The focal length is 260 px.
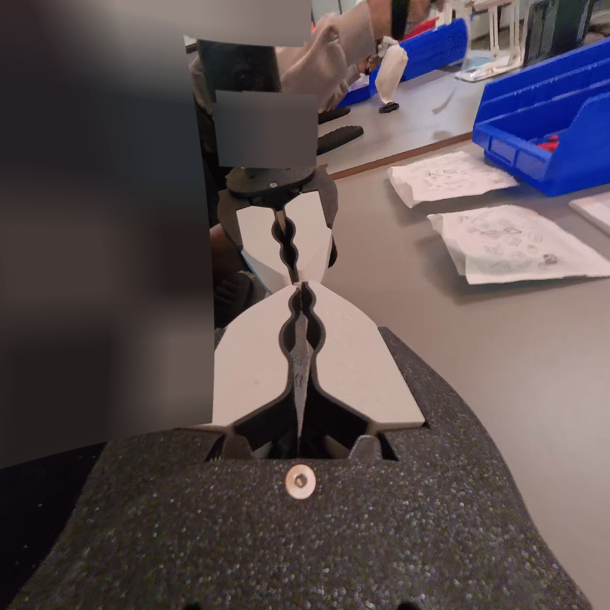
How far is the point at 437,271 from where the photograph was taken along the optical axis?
29.3 centimetres

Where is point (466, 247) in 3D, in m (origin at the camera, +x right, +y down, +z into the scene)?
(0.159, -0.056, 0.252)

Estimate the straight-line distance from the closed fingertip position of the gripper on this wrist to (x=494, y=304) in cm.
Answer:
20.4

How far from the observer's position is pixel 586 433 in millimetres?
158

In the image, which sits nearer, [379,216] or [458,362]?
[458,362]

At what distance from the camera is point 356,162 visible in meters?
0.60

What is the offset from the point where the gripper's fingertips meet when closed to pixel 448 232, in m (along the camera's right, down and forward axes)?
(0.156, -0.069, 0.133)

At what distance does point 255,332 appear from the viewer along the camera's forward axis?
93 millimetres

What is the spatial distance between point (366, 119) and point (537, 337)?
0.96 m

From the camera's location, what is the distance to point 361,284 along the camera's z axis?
0.32 m

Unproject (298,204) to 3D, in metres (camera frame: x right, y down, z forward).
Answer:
(-0.004, -0.072, 0.183)

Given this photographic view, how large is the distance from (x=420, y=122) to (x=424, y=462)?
33.40 inches

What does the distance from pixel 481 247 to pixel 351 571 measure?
0.939 ft

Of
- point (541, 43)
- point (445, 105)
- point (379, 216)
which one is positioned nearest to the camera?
point (379, 216)

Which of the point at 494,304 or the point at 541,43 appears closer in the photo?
the point at 494,304

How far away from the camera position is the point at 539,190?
335mm

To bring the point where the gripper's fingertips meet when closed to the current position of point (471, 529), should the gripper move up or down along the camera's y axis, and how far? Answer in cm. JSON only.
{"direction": "down", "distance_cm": 4.8}

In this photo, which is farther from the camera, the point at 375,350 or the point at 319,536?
the point at 375,350

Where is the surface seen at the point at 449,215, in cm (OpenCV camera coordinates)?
(16.7, -10.4, 29.6)

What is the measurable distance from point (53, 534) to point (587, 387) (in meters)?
0.33

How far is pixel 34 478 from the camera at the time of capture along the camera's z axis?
0.447ft

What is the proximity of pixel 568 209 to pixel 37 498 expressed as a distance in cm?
51.9

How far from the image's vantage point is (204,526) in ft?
0.14

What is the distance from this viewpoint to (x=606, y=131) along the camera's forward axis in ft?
0.86

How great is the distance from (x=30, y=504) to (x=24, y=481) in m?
0.01

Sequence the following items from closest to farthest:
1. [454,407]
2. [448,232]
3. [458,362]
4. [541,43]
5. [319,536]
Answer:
[319,536] < [454,407] < [458,362] < [448,232] < [541,43]

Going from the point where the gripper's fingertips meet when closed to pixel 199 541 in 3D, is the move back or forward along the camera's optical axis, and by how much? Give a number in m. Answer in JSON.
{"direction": "back", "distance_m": 0.102}
